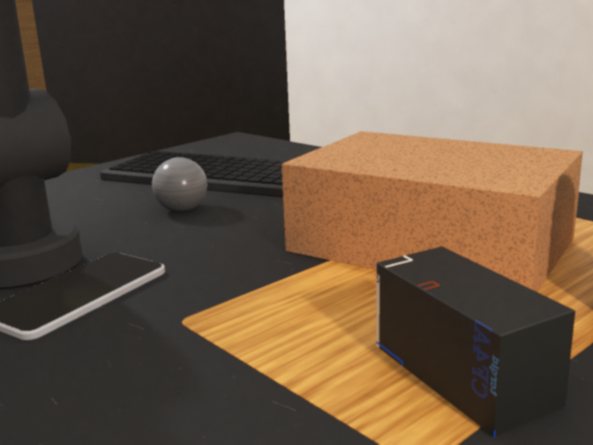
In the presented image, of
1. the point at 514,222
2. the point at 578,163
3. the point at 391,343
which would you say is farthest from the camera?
the point at 578,163

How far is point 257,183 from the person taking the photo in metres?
0.899

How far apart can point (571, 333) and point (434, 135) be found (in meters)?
0.787

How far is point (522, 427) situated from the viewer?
414 millimetres

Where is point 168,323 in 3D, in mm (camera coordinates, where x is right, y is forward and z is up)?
(-106, 562, -84)

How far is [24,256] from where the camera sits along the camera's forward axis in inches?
24.92

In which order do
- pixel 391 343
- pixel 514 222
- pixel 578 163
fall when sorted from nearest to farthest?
pixel 391 343, pixel 514 222, pixel 578 163

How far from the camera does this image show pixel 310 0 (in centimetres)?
127.7

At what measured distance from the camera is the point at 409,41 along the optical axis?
1.150 metres

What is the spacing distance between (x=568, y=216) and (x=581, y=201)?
17.8cm

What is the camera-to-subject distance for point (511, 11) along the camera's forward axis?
39.83 inches

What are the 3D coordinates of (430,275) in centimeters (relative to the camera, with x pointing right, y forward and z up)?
(9.2, 46.3, -3.6)

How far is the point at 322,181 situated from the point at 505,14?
0.544m

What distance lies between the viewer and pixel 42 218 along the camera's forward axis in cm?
66.5

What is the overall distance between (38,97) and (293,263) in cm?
29.2

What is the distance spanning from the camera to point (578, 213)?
779mm

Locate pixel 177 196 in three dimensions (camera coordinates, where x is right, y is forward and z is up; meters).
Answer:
(-0.141, 0.805, 0.031)

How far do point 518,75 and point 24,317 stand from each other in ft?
2.599

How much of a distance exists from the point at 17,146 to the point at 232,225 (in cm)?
25.6

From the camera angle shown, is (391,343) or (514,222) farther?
(514,222)

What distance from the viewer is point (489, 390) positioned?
1.312 ft
